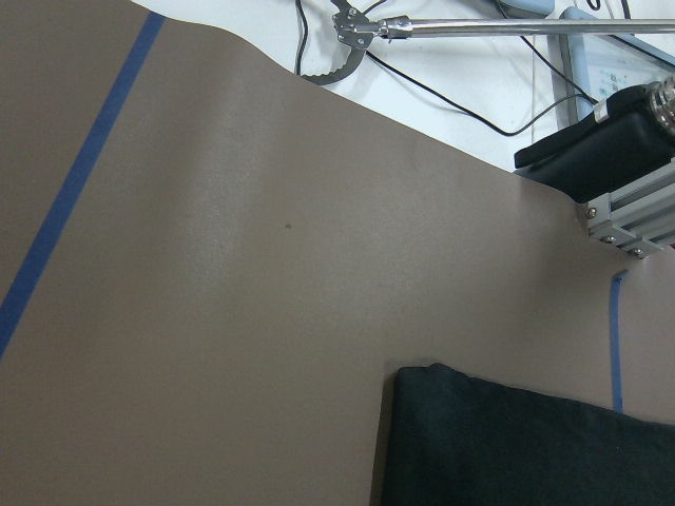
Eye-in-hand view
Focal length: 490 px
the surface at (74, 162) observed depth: 27.0 centimetres.
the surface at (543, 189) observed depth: 41.0 centimetres.
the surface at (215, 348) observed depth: 26.7 centimetres.
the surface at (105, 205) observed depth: 26.9 centimetres.
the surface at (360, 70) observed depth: 52.3 centimetres.
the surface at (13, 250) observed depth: 24.4 centimetres.
